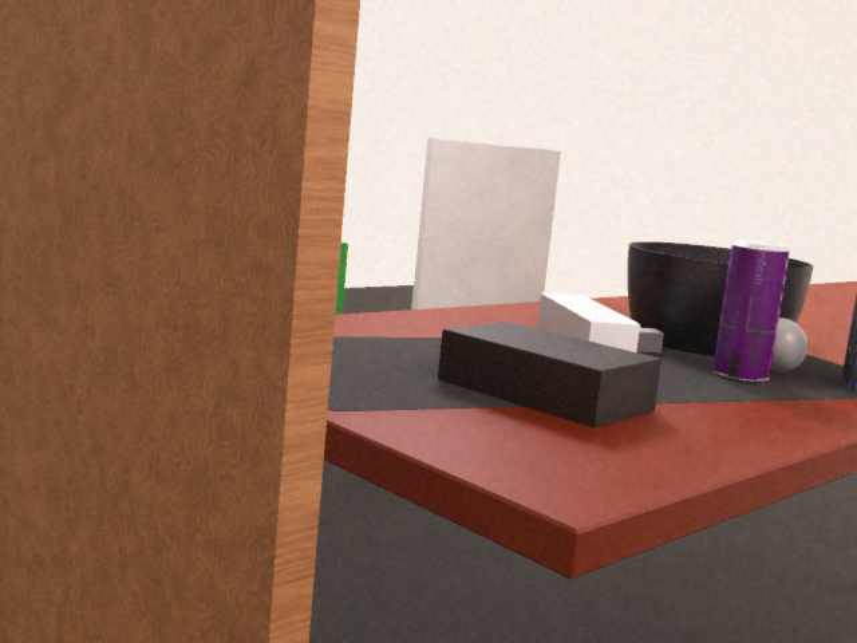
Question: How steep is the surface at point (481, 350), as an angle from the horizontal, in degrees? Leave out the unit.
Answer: 90

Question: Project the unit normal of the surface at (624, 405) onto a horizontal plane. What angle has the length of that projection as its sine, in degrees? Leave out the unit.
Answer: 90

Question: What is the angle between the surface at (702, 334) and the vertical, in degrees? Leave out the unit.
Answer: 15

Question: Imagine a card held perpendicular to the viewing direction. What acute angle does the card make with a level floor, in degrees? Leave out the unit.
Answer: 80

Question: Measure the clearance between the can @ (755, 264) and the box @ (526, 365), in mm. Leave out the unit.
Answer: 176

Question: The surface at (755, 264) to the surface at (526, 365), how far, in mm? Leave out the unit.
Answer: 286

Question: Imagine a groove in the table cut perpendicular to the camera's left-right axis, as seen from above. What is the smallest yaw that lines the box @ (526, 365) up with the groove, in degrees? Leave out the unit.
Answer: 49

